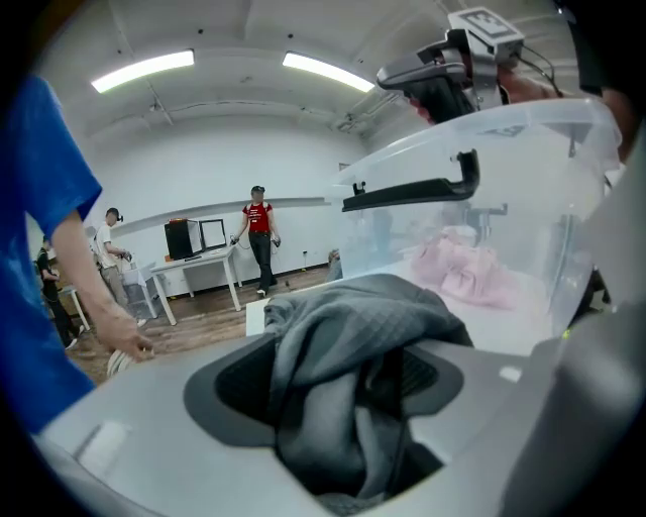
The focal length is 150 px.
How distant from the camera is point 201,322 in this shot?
1467 mm

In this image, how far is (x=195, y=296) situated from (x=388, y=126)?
501.8 cm

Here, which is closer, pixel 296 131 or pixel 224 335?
pixel 224 335

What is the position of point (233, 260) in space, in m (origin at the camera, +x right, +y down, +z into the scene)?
(-1.660, 0.037, 2.425)

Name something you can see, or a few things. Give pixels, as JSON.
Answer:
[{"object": "grey garment", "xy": [353, 332]}, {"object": "clear plastic basket", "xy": [524, 192]}, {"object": "black latch handle", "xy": [414, 190]}]

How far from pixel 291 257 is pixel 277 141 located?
86.35 inches

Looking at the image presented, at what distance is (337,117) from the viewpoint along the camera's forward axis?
7.503ft

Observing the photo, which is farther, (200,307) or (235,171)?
(235,171)

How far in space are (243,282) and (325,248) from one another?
5.768 ft

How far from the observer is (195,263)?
4.566 ft

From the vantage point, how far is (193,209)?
1948mm

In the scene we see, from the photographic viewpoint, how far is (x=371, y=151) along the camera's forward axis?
3097 millimetres

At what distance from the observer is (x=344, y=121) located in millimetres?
2435

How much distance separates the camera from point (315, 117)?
7.680 ft

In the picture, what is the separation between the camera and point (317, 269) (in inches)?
123.62

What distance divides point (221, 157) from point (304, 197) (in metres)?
1.61

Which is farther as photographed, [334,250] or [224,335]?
[334,250]

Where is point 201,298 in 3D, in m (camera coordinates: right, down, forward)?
(-2.106, 0.675, 2.058)
